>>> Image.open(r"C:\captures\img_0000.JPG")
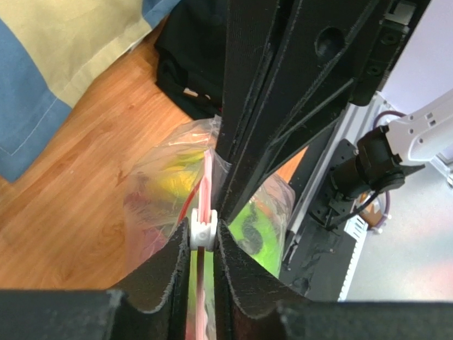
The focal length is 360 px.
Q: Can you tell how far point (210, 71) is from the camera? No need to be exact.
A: Approximately 53 cm.
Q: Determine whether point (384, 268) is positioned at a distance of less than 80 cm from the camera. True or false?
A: True.
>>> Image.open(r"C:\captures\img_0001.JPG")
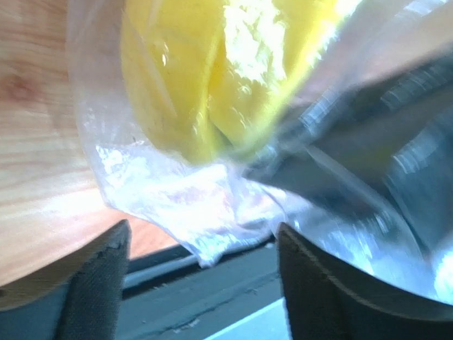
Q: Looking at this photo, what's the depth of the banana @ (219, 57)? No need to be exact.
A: Approximately 11 cm.
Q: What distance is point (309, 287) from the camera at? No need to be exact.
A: Approximately 10 cm.
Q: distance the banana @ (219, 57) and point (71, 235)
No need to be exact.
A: Approximately 13 cm.
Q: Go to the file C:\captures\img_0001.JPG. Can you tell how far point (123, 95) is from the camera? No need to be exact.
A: Approximately 15 cm.
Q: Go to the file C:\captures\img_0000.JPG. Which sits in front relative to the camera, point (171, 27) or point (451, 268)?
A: Point (171, 27).
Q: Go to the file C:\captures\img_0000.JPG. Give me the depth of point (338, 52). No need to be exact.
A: Approximately 11 cm.
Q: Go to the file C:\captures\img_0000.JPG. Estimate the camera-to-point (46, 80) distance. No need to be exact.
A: Approximately 36 cm.
